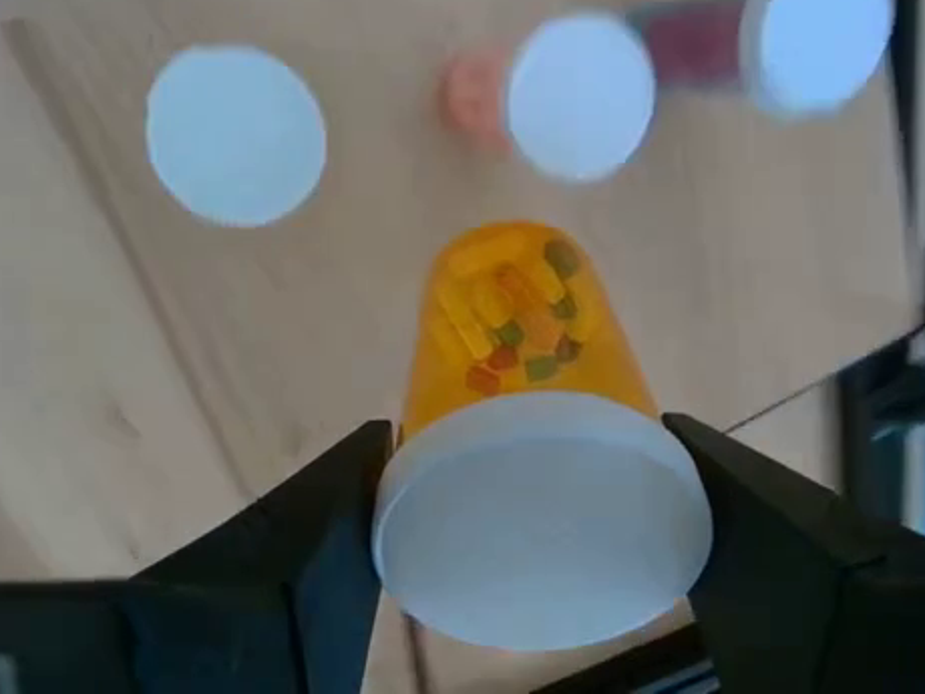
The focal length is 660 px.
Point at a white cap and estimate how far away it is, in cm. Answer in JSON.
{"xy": [543, 526], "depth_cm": 8.3}
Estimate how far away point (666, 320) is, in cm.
20.1
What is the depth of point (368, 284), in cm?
17.5
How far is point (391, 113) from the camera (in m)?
0.16
